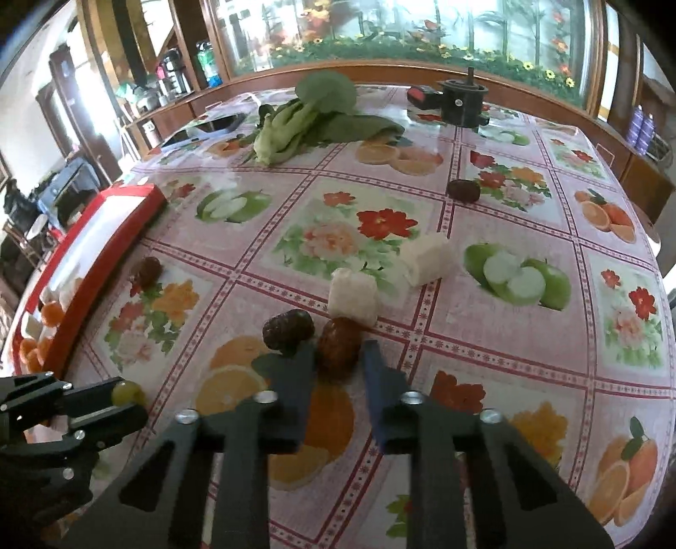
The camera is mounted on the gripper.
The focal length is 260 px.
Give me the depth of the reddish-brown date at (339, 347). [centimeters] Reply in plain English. It's roughly 11.7 cm from the lens.
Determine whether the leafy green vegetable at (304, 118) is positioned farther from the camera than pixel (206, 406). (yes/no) Yes
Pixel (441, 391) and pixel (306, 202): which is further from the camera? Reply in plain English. Pixel (306, 202) is the more distant one.
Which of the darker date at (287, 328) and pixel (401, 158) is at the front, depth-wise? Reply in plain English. The darker date at (287, 328) sits closer.
